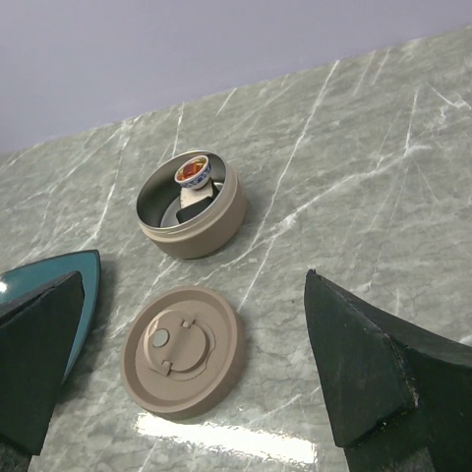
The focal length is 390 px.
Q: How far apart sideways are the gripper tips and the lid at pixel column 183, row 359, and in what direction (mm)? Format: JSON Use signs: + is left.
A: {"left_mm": 13}
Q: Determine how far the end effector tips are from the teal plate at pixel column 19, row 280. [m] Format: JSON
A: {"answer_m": 0.417}
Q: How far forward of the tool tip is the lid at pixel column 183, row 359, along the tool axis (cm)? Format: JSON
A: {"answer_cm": 4.6}
